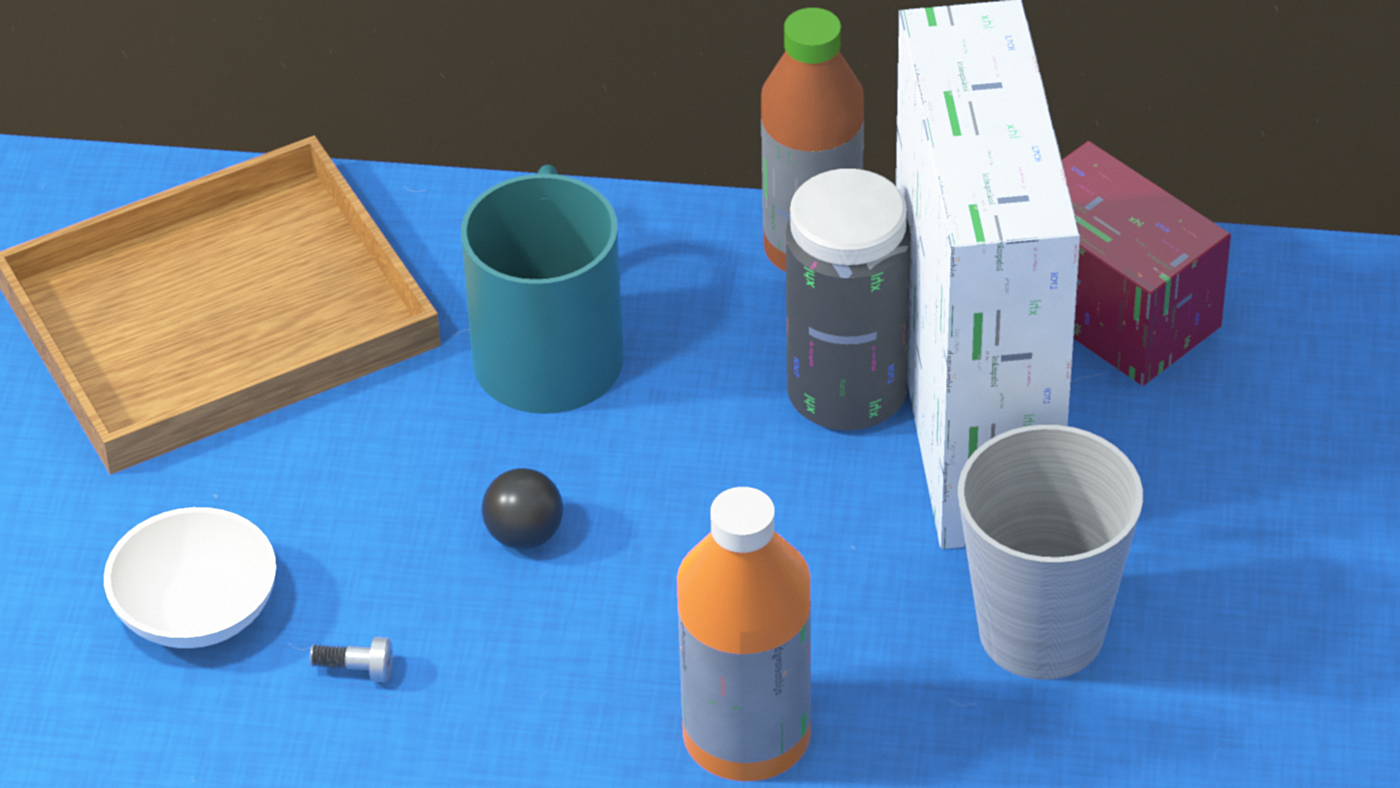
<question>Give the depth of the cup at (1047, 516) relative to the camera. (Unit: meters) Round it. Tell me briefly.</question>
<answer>Approximately 2.1 m.</answer>
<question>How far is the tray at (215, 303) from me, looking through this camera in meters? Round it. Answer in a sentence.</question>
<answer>Its depth is about 2.3 m.</answer>
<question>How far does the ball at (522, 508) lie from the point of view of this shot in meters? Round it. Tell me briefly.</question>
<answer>Roughly 2.1 m.</answer>
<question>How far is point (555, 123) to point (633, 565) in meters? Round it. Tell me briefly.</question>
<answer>Approximately 0.7 m.</answer>
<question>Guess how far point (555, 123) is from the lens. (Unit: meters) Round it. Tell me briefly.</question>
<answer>Close to 2.8 m.</answer>
